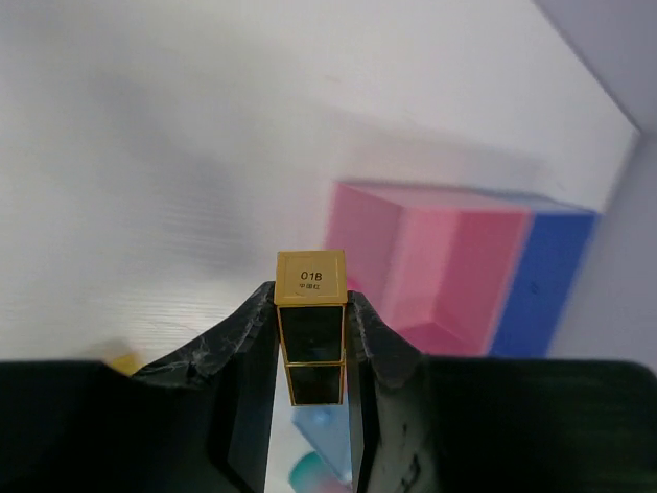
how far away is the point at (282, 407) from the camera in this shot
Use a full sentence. Looking through the camera, the point at (282, 407) is about 353mm away.
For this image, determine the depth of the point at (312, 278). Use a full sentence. In camera coordinates, the point at (312, 278) has a depth of 128mm.
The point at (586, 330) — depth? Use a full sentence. In this image, the depth of the point at (586, 330) is roughly 714mm.
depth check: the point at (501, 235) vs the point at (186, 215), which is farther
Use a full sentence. Seen from the camera, of the point at (501, 235) and the point at (186, 215) the further one is the point at (501, 235).
